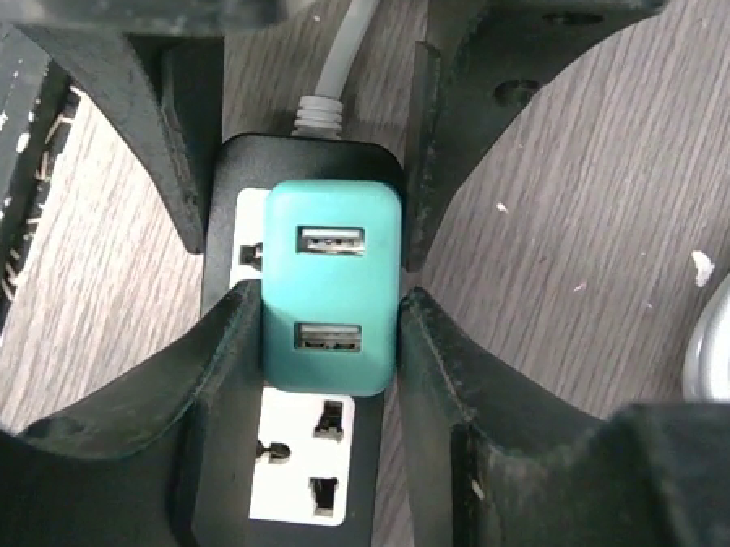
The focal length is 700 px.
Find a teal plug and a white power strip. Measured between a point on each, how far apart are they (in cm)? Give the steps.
Teal plug: at (333, 221), depth ≈ 12.8 cm
White power strip: at (300, 489), depth ≈ 17.1 cm
Gap across the image ≈ 6.6 cm
Depth gap = 17.1 - 12.8 = 4.3 cm
Distance = √(gap across the image² + depth gap²) = √(6.6² + 4.3²) = 7.9 cm
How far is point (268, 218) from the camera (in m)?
0.13
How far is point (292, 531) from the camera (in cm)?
17.2
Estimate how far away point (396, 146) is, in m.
0.21
